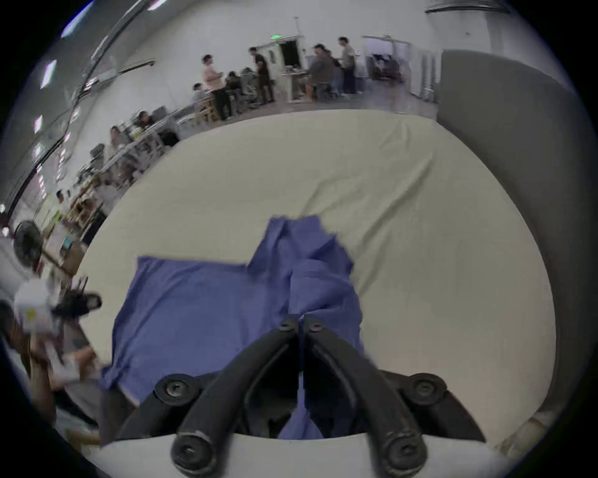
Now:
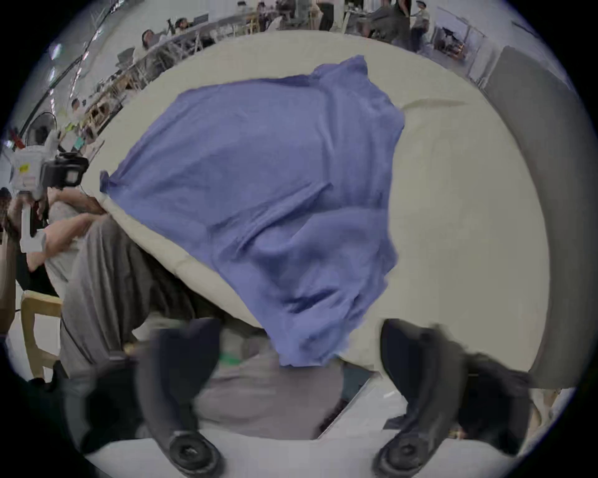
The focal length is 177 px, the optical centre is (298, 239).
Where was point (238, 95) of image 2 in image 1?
[184, 278]
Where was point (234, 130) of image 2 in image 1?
[191, 346]
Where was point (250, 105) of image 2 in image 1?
[196, 304]
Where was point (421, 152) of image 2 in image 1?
[380, 337]
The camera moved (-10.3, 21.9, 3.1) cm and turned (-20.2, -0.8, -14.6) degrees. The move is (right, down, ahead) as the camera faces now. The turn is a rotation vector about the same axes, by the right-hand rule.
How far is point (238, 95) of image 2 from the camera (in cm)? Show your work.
In image 1: (184, 278)
Lens distortion: too large to triangulate
Estimated depth ≈ 28.4 cm
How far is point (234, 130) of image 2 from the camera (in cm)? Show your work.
In image 1: (191, 346)
Lens distortion: too large to triangulate
Estimated depth ≈ 23.9 cm
